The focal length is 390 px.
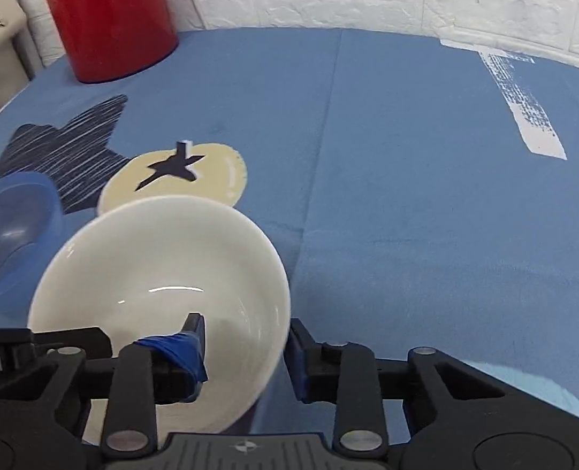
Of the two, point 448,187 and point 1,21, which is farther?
point 1,21

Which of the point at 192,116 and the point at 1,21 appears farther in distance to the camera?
the point at 1,21

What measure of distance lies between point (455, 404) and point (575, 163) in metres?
0.29

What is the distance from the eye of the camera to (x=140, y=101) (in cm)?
35.1

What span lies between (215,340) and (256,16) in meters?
0.42

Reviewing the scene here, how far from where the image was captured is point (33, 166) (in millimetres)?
302

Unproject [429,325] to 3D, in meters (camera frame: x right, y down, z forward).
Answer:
(0.072, 0.046, 0.192)

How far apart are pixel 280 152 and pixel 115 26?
254 millimetres

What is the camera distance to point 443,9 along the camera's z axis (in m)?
0.38

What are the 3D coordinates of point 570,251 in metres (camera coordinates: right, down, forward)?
(0.182, 0.011, 0.211)

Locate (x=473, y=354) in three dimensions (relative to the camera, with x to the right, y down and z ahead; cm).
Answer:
(9.3, 5.9, 17.9)

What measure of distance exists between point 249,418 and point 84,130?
11.87 inches

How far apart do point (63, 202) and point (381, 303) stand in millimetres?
234

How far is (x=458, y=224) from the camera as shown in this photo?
23.1 centimetres

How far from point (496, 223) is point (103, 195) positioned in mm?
270

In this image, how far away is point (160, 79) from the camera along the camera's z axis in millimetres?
376

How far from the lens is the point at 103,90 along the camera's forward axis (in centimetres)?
37.4

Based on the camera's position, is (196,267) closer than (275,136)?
Yes

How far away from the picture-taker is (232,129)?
30.5 cm

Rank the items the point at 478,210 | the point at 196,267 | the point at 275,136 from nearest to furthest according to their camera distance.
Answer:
the point at 196,267
the point at 478,210
the point at 275,136

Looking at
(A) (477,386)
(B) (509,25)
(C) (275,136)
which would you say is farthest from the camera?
(B) (509,25)

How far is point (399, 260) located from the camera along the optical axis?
218 millimetres

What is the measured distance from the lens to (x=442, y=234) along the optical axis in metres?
0.23
